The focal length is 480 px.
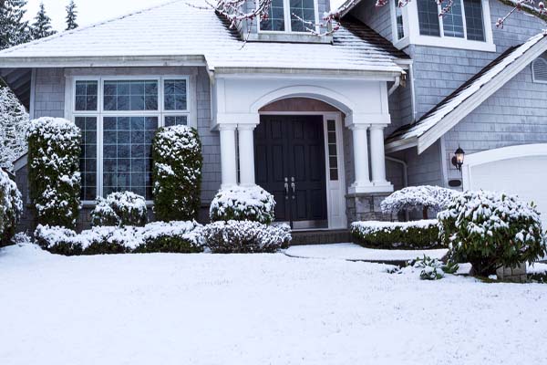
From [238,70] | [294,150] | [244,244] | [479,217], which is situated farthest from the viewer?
[294,150]

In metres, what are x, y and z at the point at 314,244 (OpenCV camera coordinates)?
(0.82, 1.25, 9.80)

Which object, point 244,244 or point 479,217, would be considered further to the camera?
point 244,244

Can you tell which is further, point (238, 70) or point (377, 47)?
point (377, 47)

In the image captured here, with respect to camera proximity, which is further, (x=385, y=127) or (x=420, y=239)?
(x=385, y=127)

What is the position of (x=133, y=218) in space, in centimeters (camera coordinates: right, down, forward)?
(-266, 68, 916)

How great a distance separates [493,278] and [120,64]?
318 inches

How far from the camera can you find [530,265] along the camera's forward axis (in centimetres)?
586

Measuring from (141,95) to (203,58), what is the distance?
1719mm

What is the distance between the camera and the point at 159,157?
9656 mm

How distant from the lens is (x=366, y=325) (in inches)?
142

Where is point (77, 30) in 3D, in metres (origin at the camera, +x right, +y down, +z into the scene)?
(-4.53, -3.52, 11.19)

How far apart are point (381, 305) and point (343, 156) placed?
25.6 ft

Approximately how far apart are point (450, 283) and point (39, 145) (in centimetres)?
786

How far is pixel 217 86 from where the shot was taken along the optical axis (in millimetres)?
9969

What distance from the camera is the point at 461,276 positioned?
5695 millimetres

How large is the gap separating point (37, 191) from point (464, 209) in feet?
25.2

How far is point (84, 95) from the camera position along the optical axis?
10.6 metres

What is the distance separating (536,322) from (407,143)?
7.02 meters

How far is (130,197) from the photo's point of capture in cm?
931

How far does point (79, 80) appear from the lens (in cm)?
1066

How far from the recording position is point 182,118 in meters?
10.9

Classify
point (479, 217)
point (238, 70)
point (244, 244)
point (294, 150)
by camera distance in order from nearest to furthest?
point (479, 217) < point (244, 244) < point (238, 70) < point (294, 150)
